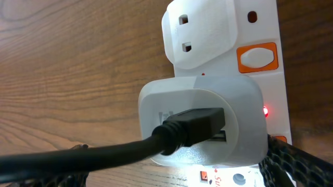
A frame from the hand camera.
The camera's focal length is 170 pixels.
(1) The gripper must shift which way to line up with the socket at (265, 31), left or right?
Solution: Right
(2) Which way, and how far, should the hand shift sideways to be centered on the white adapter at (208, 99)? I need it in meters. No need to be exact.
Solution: 0.02 m right
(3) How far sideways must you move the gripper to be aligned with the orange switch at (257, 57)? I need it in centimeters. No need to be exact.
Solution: 5 cm right
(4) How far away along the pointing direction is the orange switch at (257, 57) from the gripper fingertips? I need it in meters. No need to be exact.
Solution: 0.02 m
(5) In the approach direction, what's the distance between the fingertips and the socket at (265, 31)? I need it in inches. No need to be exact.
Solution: 1 in
